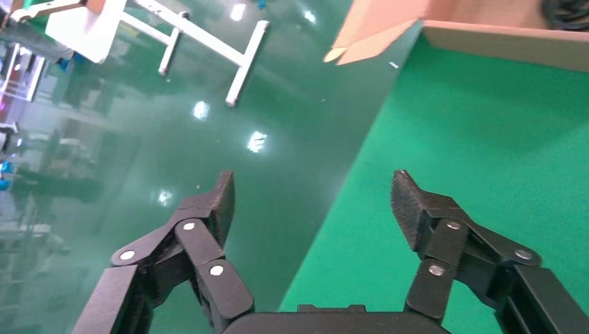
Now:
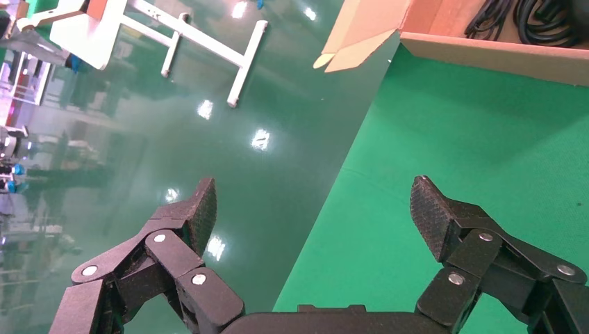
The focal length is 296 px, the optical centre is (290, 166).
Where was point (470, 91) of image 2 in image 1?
[497, 84]
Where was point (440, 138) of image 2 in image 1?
[463, 135]
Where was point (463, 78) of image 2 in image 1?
[489, 70]
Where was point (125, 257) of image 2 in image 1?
on the gripper
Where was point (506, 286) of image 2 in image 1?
on the gripper
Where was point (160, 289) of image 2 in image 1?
on the gripper
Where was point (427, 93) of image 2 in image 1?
[448, 87]
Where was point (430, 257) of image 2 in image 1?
hidden
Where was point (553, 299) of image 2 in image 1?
on the gripper
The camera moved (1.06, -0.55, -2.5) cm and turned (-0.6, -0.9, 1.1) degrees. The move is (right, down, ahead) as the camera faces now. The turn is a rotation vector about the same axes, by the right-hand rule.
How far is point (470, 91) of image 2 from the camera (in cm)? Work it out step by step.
In image 1: (497, 84)
Lens distortion: small
Without the rotation = (497, 84) rotated by (0.6, 0.9, -1.1) degrees = (503, 76)
Disparity in x = 503 - 470 = 33 px
Pixels from centre = 503 - 290 = 213 px
Depth = (focal length * move right - pixels from centre * move ahead) / disparity = (296 * 1.06 - 213 * (-2.5)) / 33 = (313.76 - (-532.5)) / 33 = 846.26 / 33 = 25.6 cm
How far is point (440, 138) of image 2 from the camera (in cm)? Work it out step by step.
In image 1: (463, 135)
Lens distortion: small
Without the rotation = (463, 135) rotated by (0.6, 0.9, -1.1) degrees = (469, 128)
Disparity in x = 469 - 440 = 29 px
Pixels from centre = 469 - 290 = 179 px
Depth = (focal length * move right - pixels from centre * move ahead) / disparity = (296 * 1.06 - 179 * (-2.5)) / 29 = (313.76 - (-447.5)) / 29 = 761.26 / 29 = 26.3 cm
